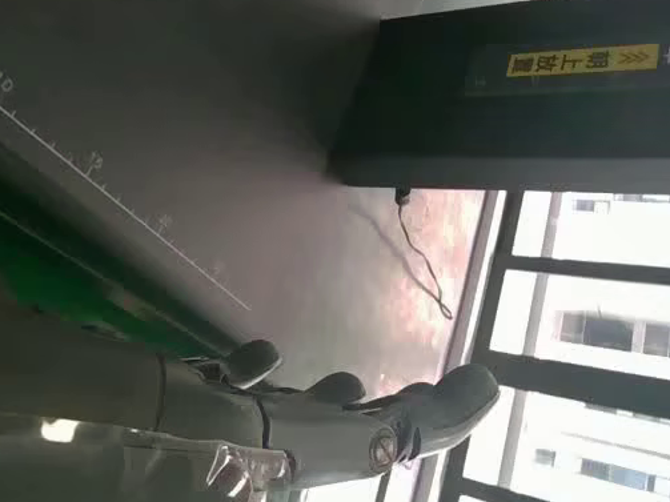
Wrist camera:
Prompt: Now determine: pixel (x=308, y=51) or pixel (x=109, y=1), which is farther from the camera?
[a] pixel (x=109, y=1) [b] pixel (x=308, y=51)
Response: [b] pixel (x=308, y=51)

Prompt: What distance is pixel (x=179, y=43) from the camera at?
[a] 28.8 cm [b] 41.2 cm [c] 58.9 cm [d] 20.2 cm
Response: [a] 28.8 cm

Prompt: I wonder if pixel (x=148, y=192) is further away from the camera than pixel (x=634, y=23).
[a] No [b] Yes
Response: [a] No

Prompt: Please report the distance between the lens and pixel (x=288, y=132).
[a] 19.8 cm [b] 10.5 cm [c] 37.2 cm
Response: [c] 37.2 cm

